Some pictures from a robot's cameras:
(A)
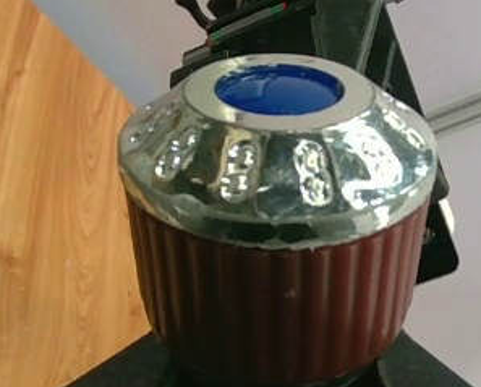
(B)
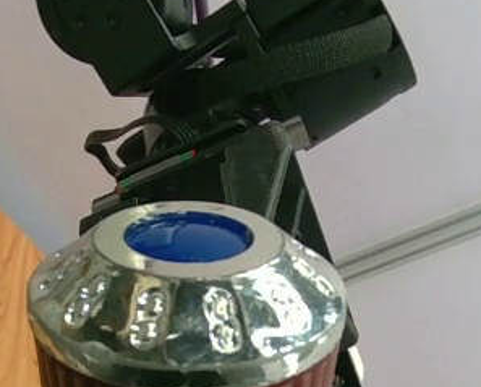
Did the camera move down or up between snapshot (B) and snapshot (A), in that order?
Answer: Down.
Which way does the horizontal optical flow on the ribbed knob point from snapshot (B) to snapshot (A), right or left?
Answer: Right.
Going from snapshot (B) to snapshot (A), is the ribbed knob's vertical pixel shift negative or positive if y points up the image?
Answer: Positive.
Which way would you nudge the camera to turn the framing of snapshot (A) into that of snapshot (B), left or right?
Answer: Right.
